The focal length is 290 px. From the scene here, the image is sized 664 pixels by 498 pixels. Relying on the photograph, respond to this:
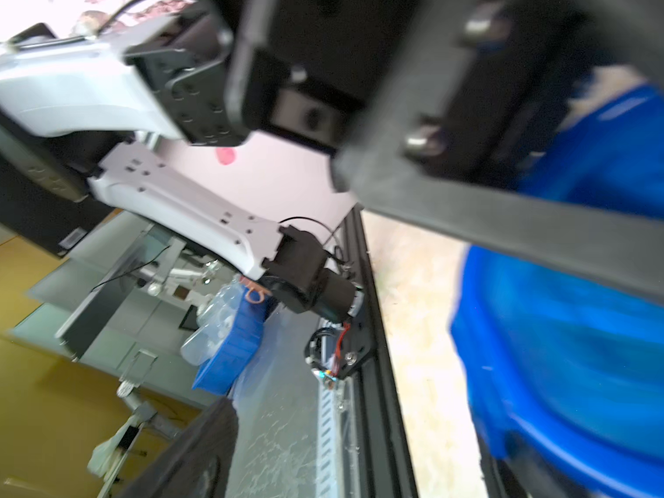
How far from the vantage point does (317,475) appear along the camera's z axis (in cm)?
33.0

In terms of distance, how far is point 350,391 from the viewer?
0.35m

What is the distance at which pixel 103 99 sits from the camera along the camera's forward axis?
0.708 feet

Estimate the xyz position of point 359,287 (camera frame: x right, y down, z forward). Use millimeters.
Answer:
(44, 54, 447)

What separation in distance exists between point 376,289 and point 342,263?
11.8 cm

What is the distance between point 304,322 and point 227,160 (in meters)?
0.38

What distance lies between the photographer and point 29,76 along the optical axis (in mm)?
234

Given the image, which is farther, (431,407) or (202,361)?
(202,361)

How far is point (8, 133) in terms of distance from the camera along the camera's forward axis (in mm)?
272

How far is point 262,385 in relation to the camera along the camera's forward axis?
24.65 inches

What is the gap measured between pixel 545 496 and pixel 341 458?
0.29 metres

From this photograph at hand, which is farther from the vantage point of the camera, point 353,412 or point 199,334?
point 199,334

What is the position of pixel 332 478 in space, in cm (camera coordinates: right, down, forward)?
(0.2, 21.8, 30.5)

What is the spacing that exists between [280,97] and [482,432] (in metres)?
0.10

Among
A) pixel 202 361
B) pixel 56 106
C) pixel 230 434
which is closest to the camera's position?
pixel 230 434

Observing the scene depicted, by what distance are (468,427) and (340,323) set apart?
0.23 metres

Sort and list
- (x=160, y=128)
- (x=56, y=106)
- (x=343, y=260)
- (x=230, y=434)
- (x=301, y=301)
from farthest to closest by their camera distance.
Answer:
(x=343, y=260)
(x=301, y=301)
(x=56, y=106)
(x=160, y=128)
(x=230, y=434)

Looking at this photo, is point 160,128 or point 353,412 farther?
point 353,412

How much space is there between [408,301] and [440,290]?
49 mm

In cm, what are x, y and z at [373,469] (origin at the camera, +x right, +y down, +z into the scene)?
(3.9, 18.5, 26.7)

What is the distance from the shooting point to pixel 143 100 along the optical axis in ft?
0.65

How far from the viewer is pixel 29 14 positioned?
571 millimetres

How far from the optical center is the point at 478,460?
0.638ft
